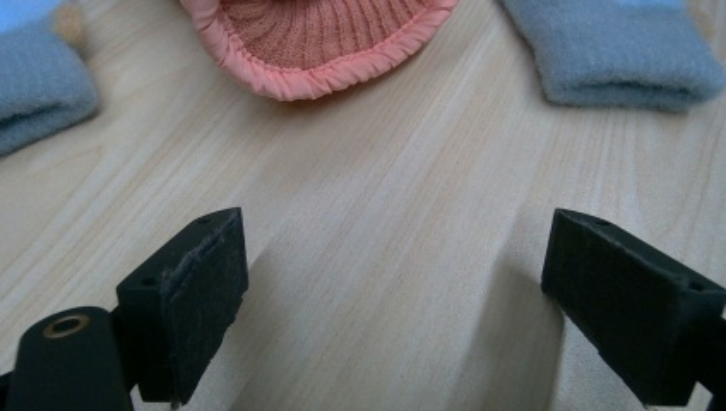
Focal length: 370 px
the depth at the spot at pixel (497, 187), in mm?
116 mm
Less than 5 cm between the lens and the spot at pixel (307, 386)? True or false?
false
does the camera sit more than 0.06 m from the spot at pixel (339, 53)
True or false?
true
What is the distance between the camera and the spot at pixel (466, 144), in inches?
4.9 in
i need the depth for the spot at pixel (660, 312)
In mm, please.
61 mm
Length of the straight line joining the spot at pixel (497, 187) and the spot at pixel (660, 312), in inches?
2.4 in
